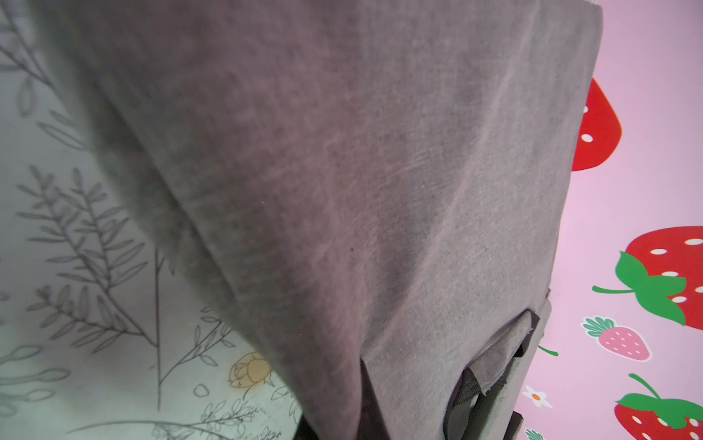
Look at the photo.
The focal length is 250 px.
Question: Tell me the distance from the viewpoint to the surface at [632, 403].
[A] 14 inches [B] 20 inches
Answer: B

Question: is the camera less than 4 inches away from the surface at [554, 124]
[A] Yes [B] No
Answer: B

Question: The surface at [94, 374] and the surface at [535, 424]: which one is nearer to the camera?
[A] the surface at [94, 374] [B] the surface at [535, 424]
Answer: A

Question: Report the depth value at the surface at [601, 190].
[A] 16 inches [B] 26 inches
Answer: A

